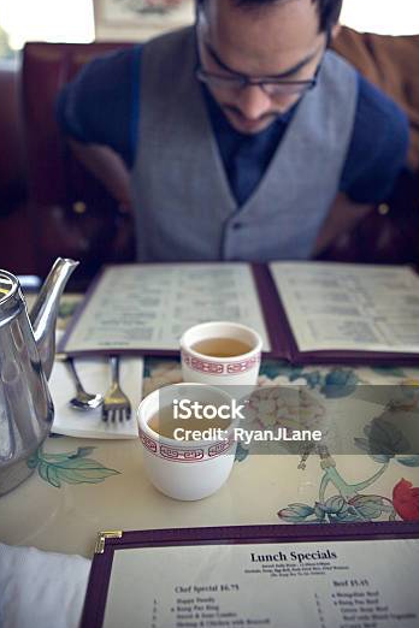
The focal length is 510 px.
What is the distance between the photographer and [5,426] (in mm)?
394

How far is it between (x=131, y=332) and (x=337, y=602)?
0.40 m

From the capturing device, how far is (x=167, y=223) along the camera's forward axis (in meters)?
1.00

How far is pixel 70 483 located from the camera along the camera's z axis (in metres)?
0.46

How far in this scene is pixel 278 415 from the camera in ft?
1.79

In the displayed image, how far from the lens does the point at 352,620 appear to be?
35cm

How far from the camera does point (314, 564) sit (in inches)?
15.1

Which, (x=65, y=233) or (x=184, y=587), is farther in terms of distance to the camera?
(x=65, y=233)

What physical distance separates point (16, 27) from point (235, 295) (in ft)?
2.48

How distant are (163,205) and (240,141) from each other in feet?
0.64

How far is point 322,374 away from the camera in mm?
613

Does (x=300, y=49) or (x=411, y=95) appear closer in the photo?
(x=300, y=49)

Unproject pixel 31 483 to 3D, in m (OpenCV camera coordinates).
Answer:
(-0.16, 0.15, 0.46)

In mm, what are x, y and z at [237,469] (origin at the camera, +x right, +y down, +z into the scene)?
(26, 143, 475)

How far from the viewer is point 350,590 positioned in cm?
36

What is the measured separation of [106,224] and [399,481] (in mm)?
841

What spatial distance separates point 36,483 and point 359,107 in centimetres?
80

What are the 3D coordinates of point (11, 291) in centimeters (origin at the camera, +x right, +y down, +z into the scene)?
(-16, -2, 40)

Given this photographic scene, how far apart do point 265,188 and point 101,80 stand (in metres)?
0.36

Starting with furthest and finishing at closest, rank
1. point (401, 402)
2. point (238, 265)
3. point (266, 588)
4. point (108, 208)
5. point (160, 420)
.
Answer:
1. point (108, 208)
2. point (238, 265)
3. point (401, 402)
4. point (160, 420)
5. point (266, 588)

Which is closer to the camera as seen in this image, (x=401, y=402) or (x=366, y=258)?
(x=401, y=402)

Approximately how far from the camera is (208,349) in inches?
22.5

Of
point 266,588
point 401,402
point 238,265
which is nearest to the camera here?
point 266,588
